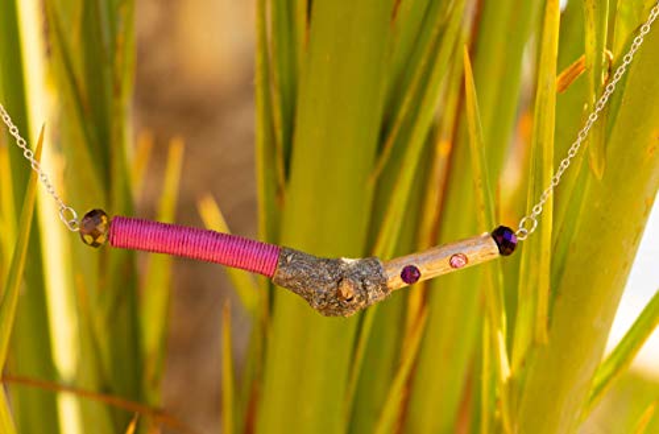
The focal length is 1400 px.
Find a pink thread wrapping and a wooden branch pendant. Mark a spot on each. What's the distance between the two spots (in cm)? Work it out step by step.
Pink thread wrapping: at (194, 244), depth ≈ 26.6 cm
Wooden branch pendant: at (298, 265), depth ≈ 26.4 cm
Difference in the image plane ≈ 2.0 cm
Depth difference = 26.6 - 26.4 = 0.2 cm
Total distance = √(difference in the image plane² + depth difference²) = √(2.0² + 0.2²) = 2.0 cm
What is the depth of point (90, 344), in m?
0.309
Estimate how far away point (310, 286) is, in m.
0.263
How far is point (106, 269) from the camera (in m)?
0.318
